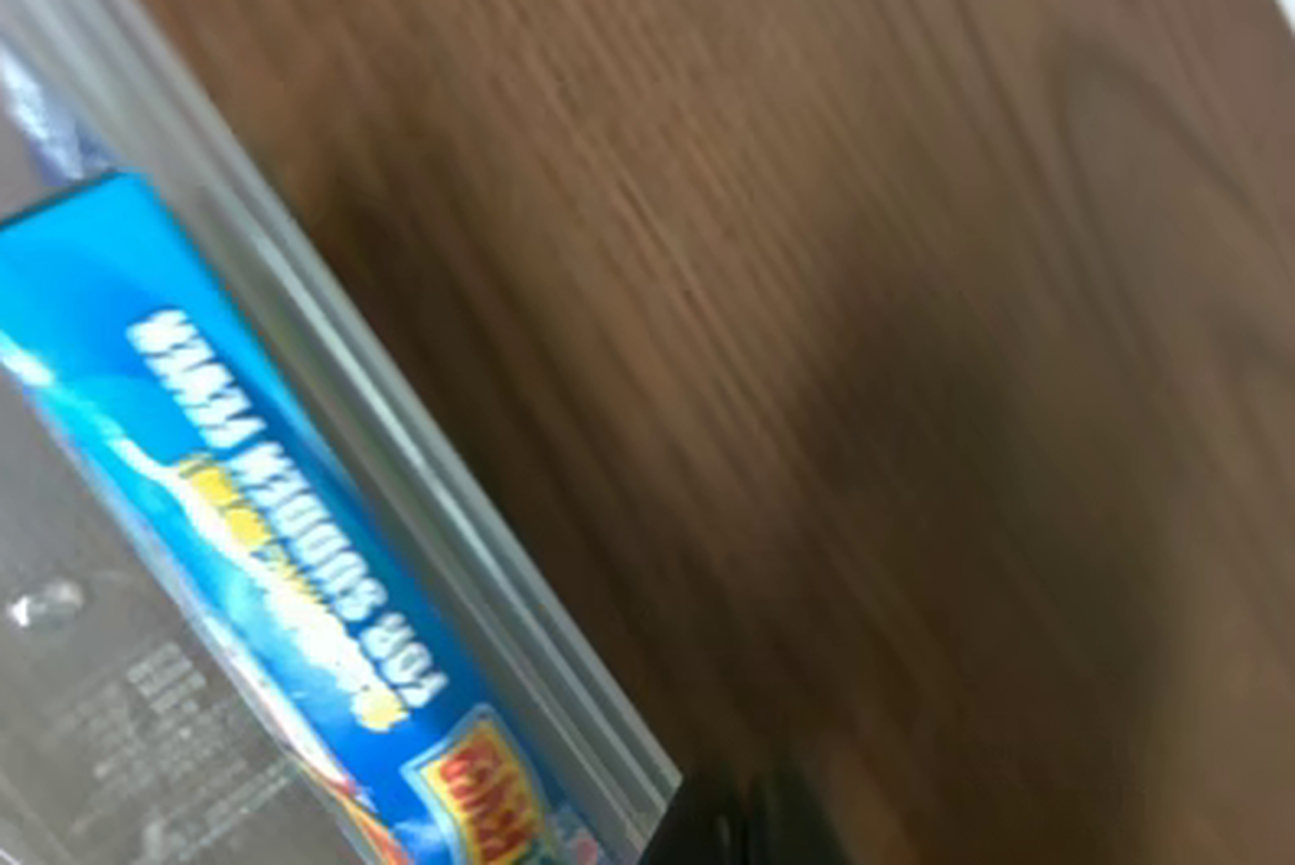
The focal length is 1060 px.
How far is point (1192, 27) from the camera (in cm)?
35.5
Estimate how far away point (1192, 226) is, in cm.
34.7
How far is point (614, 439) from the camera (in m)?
0.26
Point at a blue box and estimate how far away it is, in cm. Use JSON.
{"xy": [246, 579], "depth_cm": 13.1}
